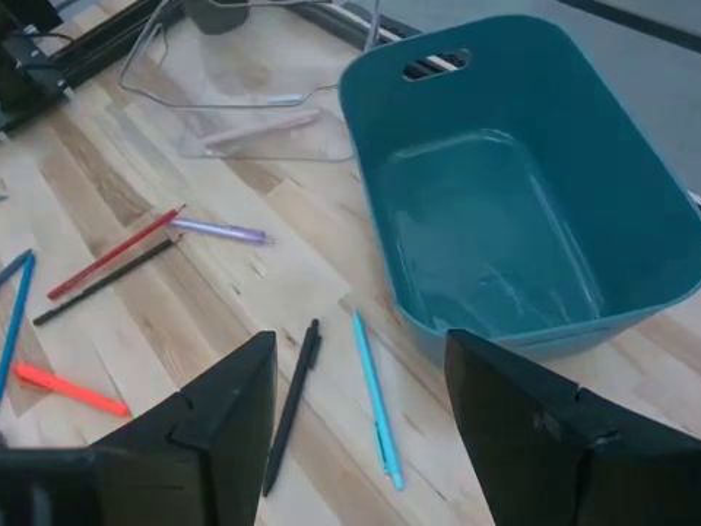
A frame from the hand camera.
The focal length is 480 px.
what depth is the teal bin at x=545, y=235 at
411 millimetres
Is the gripper to the left of the teal bin in the image? True or false?
true
